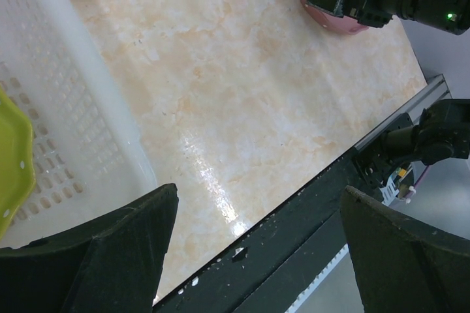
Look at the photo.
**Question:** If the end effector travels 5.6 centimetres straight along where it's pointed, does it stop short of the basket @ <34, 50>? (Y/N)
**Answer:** Y

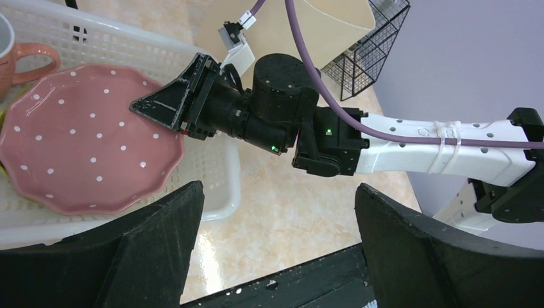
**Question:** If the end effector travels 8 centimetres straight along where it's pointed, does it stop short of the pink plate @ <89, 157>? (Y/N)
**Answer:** Y

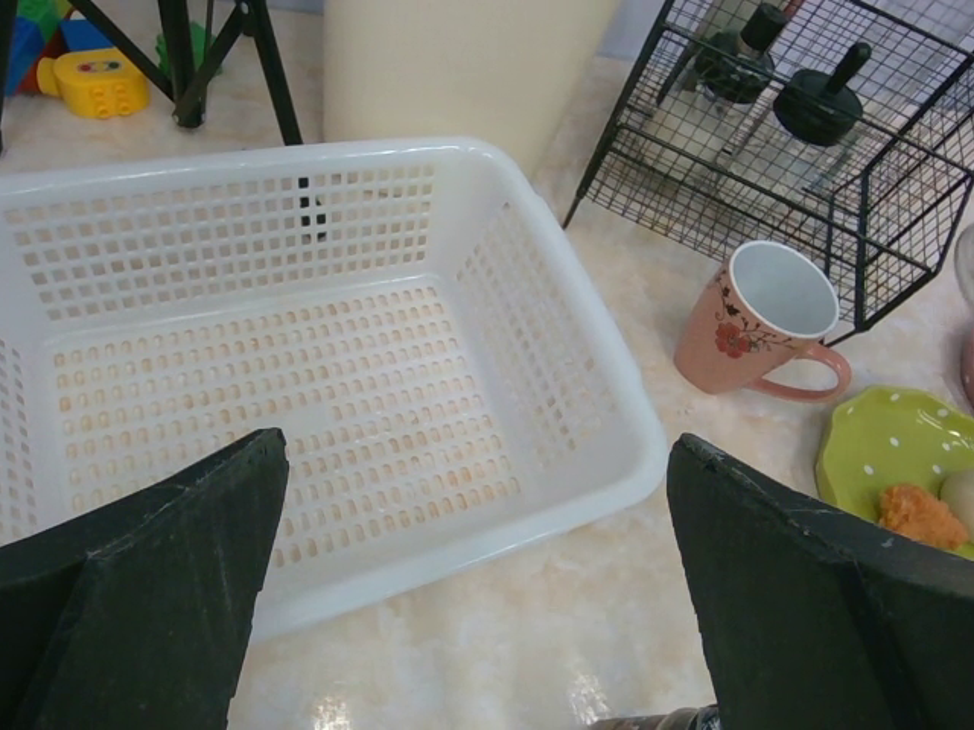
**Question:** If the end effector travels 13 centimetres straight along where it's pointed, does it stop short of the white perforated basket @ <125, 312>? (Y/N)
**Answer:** Y

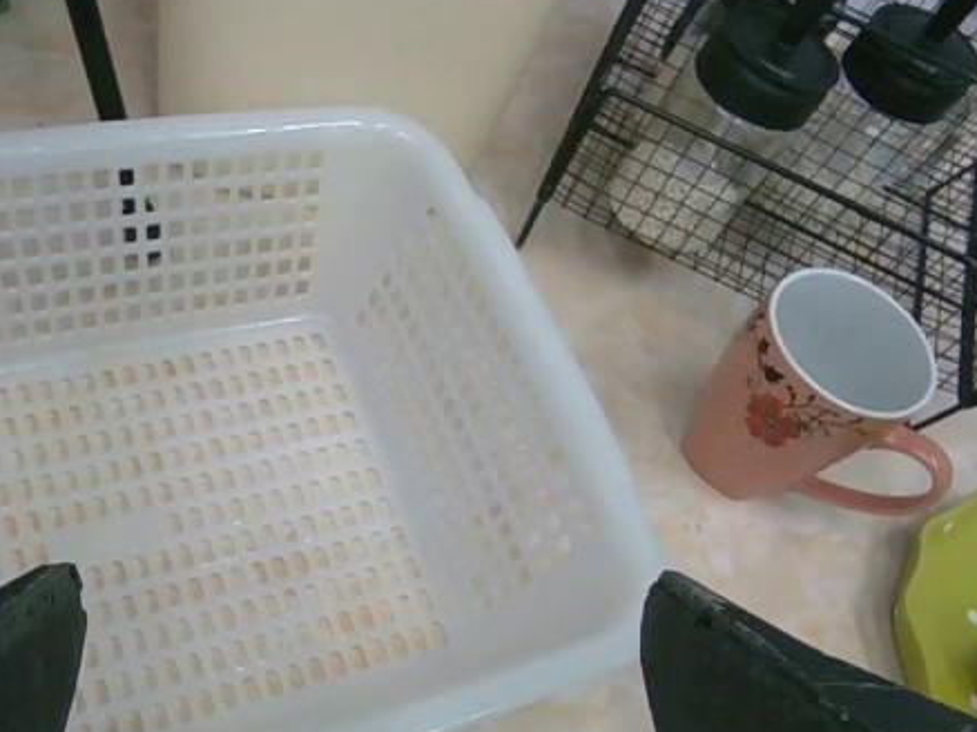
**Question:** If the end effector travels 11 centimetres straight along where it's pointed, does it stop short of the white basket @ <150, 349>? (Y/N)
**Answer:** Y

